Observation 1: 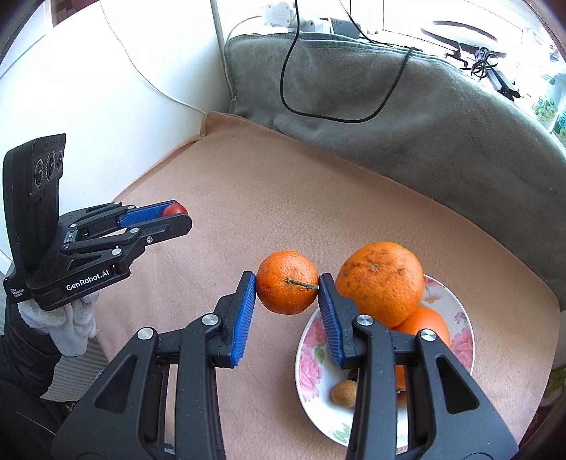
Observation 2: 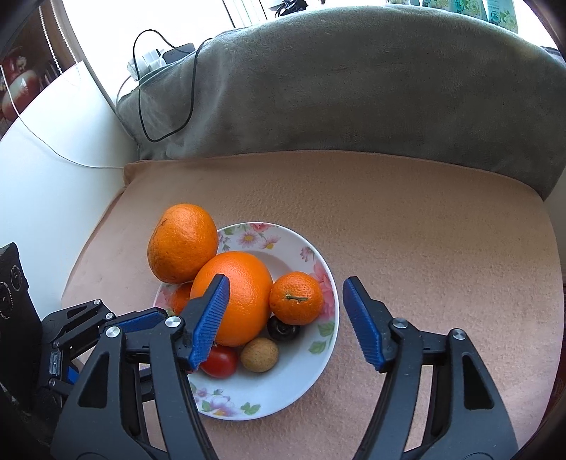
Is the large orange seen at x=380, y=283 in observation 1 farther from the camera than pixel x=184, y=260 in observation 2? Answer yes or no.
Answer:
no
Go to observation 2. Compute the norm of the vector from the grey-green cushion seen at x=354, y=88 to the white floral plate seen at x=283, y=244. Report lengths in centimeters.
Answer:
16.8 centimeters
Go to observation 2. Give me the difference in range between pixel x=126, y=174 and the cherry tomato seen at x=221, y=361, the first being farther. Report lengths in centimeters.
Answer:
31.6 centimeters
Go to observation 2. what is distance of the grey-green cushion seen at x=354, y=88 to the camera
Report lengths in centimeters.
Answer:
17.9 centimeters
